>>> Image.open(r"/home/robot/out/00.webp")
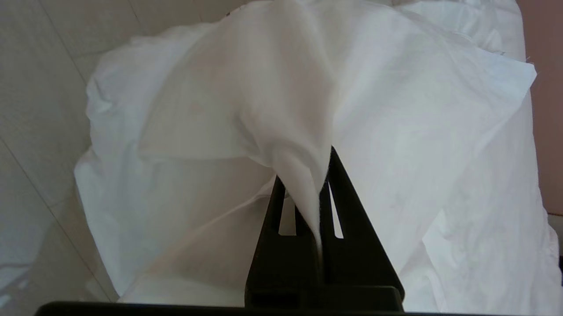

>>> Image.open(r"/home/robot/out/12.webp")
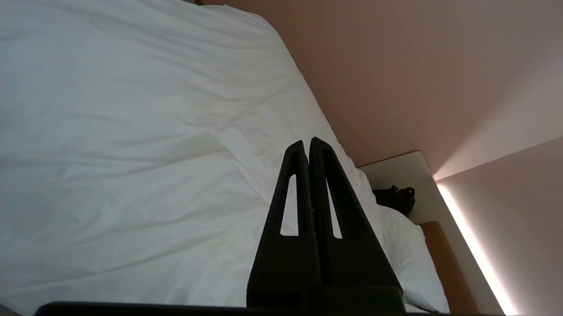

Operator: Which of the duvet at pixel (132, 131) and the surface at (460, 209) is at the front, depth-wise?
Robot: The duvet at pixel (132, 131), it seems.
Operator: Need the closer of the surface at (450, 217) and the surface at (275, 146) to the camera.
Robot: Going with the surface at (275, 146).
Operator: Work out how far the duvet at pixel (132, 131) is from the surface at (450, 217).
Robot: The distance is about 2657mm.
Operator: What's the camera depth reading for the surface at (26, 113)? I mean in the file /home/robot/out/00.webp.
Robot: Roughly 625mm.
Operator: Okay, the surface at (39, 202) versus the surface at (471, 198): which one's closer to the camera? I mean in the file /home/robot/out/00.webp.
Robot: The surface at (39, 202), by the look of it.
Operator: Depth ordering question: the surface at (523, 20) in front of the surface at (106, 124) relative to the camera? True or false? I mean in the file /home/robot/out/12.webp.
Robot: false
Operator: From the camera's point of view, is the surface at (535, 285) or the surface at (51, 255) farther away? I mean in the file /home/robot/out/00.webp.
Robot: The surface at (535, 285) is more distant.
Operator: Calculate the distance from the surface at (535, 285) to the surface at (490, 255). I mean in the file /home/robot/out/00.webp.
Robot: About 731mm, straight-line.
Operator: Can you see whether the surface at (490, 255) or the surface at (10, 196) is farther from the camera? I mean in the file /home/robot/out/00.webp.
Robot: The surface at (490, 255), by depth.
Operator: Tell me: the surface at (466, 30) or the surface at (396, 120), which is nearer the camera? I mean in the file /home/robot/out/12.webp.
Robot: The surface at (466, 30), it seems.
